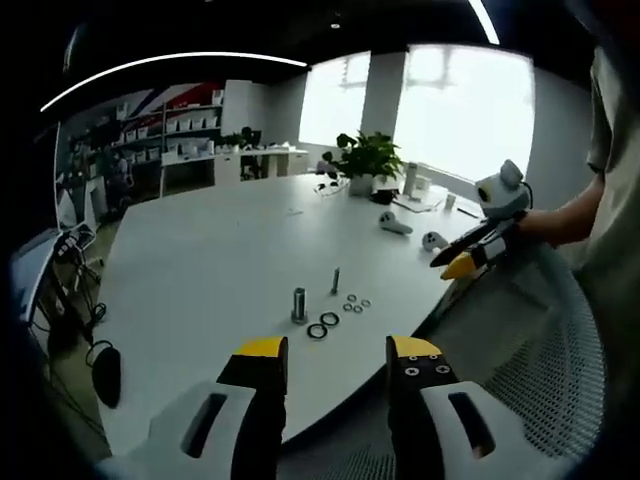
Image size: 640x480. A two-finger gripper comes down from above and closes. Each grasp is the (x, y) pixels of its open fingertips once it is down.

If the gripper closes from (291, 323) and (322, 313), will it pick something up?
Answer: No

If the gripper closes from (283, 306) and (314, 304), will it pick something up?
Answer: Yes

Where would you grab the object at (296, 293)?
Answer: [[284, 309], [313, 300]]

